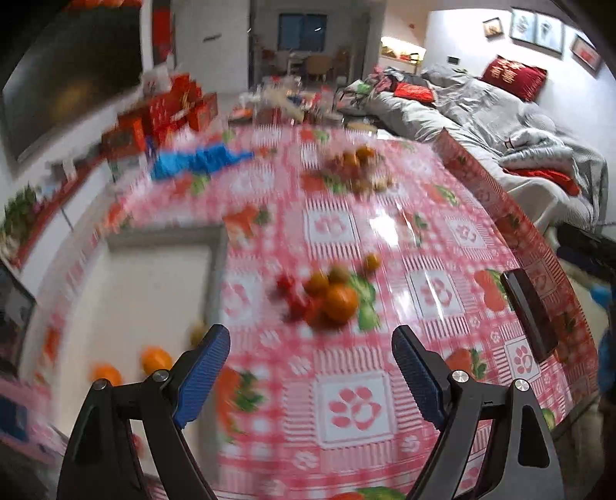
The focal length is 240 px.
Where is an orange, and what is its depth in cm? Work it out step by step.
Pixel: (341, 304)
Opposite edges: (333, 320), (347, 285)
Span in pixels = sqrt((347 - 333)^2 + (320 - 285)^2) = 38 px
Actual span: about 3.9 cm
Distance = focal length * actual span / span in pixels = 240 * 3.9 / 38 = 24.6 cm
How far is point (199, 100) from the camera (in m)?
2.01
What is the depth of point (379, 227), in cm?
35.2
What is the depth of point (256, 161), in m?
0.47
